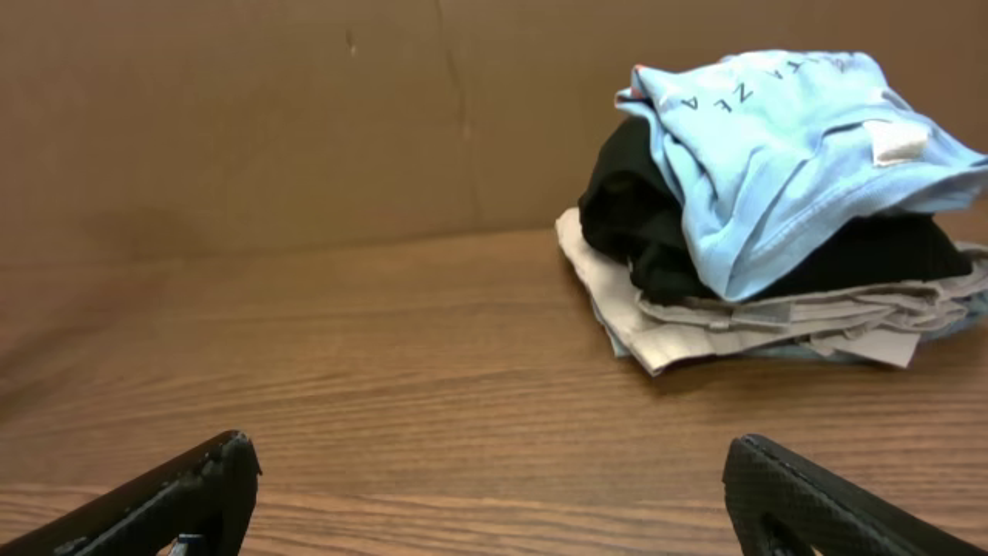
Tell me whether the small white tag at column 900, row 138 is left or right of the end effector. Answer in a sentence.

In the photo, the small white tag at column 900, row 138 is found to the right of the gripper.

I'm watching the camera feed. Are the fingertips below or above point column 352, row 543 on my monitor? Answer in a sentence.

The fingertips appear above point column 352, row 543 in the picture.

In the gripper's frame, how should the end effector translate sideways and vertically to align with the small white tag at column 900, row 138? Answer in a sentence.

To line the gripper up with the small white tag at column 900, row 138 in its own frame, it should move 23.1 cm to the right and 2.6 cm up.

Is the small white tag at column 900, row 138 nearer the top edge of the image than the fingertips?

Yes.

